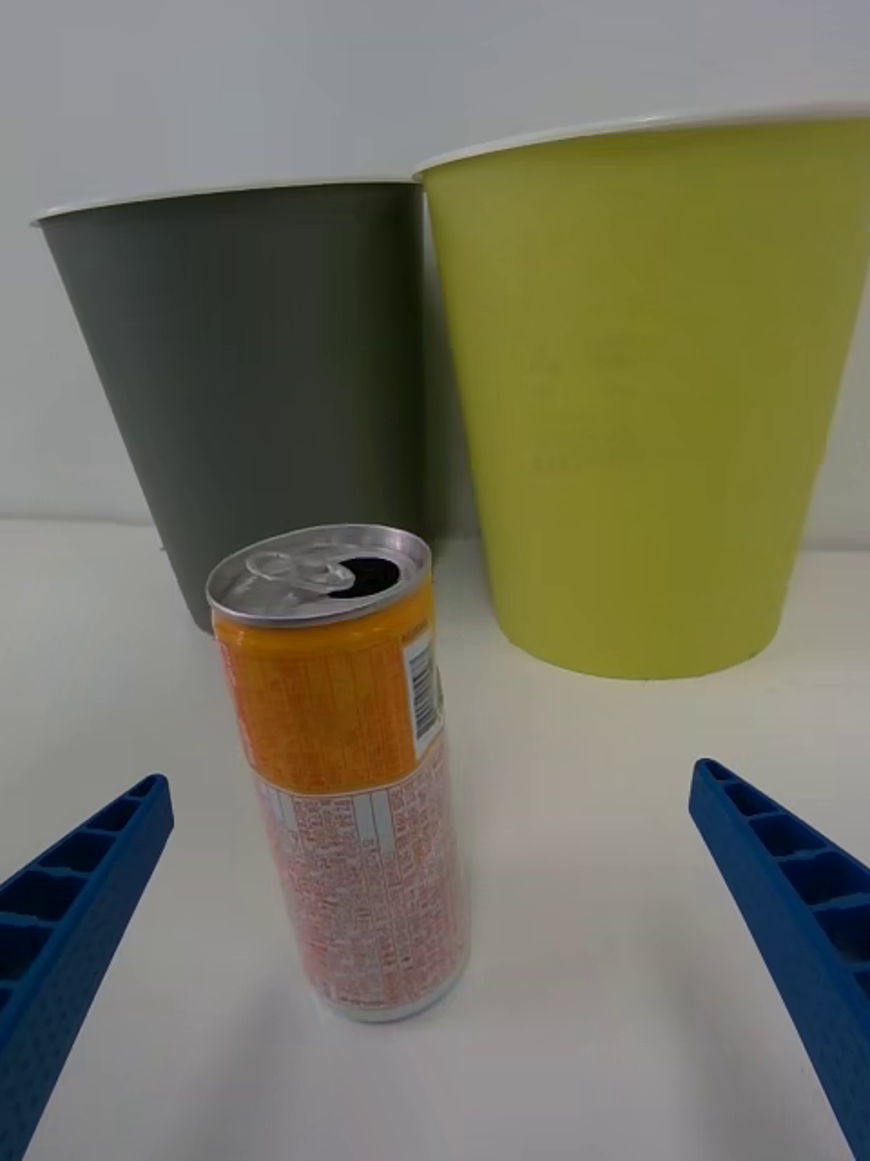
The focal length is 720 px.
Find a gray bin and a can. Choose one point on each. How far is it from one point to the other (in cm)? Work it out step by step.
Gray bin: at (236, 369), depth ≈ 33.0 cm
Can: at (330, 666), depth ≈ 14.6 cm
Difference in the image plane ≈ 13.6 cm
Depth difference = 33.0 − 14.6 = 18.4 cm
Total distance = √(difference in the image plane² + depth difference²) = √(13.6² + 18.4²) = 22.9 cm
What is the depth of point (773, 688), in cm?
32.7
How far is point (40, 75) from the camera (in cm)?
48.2
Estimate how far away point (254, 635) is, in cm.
14.6
